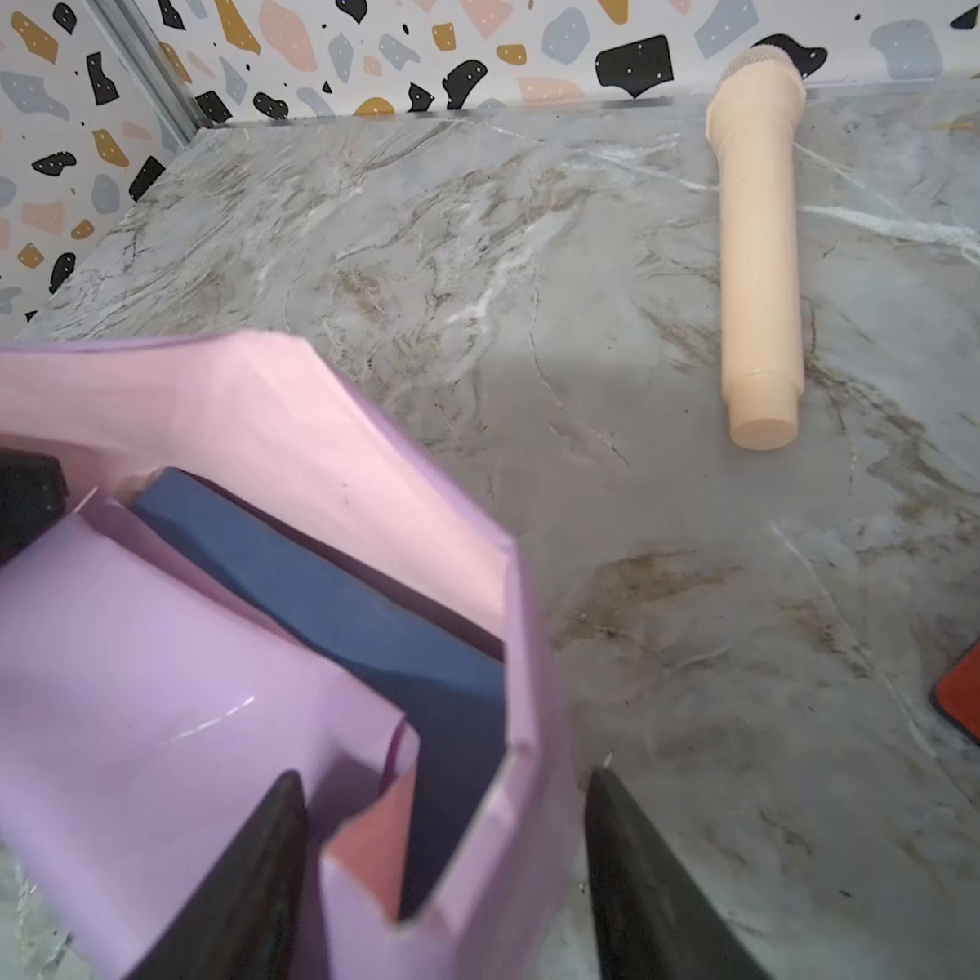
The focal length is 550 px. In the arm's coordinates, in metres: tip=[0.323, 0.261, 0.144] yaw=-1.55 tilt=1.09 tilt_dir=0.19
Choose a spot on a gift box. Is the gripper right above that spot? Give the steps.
Gift box: pixel (354, 610)
Spot straight below the gripper: (556, 842)
Offset right in the picture ~ -0.021 m
Offset up in the picture ~ 0.036 m
Picture right, in the arm's axes = (cos(yaw), sin(yaw)) = (cos(-1.55), sin(-1.55)) = (0.021, -1.000)
Picture up, in the arm's axes = (-sin(yaw), cos(yaw)) = (1.000, 0.021)
Move = offset right * picture right + offset up * picture up = -0.021 * (0.021, -1.000) + 0.036 * (1.000, 0.021) = (0.036, 0.022) m
New position = tip + move = (0.323, 0.261) + (0.036, 0.022) = (0.359, 0.283) m
Length of the move = sqrt(0.036**2 + 0.022**2) = 0.042 m
Lined up (within 0.02 m)? 0.042 >= 0.02, so no
